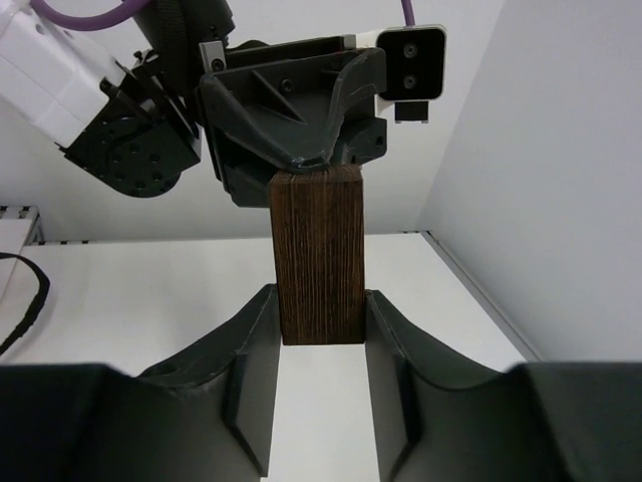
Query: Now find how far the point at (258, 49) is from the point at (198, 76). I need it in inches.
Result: 3in
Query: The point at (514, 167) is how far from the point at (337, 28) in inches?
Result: 15in
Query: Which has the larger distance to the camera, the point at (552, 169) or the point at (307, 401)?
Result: The point at (552, 169)
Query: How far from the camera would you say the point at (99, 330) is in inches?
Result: 19in
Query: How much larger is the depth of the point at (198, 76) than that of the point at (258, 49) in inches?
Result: 2in
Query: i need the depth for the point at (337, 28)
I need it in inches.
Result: 25in
